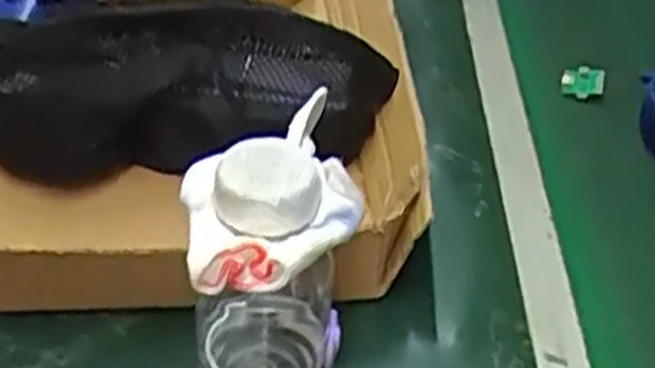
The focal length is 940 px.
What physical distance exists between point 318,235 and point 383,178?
20.6 cm

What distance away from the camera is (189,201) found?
39.2 centimetres

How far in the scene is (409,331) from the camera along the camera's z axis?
0.52 m

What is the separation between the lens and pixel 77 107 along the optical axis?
562 millimetres

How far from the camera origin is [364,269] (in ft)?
1.67

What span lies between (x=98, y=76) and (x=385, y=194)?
18.5 cm

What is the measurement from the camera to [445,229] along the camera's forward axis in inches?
22.77

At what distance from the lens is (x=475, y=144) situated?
652 millimetres

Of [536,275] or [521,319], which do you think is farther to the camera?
[536,275]

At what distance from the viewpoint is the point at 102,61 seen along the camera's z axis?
55.3 cm

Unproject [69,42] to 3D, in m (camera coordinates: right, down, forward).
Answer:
(-0.159, -0.087, 0.578)

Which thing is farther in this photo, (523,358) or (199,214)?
(523,358)

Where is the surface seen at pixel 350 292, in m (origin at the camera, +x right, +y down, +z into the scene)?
(0.013, 0.060, 0.522)

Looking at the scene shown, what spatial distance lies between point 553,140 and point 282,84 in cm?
25.9

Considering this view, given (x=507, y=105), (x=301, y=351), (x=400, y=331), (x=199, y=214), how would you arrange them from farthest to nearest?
1. (x=507, y=105)
2. (x=400, y=331)
3. (x=301, y=351)
4. (x=199, y=214)

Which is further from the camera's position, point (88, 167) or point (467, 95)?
point (467, 95)

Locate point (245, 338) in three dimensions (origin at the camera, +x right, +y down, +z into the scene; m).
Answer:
(-0.041, 0.078, 0.473)

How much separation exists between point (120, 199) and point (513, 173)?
0.26 m

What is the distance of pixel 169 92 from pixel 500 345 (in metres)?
0.24

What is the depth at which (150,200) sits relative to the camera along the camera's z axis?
59.7 cm

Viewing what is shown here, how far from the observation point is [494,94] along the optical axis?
68.4 cm

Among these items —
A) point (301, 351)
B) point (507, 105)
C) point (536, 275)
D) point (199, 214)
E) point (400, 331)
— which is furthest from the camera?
point (507, 105)

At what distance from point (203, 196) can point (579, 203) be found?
16.76 inches
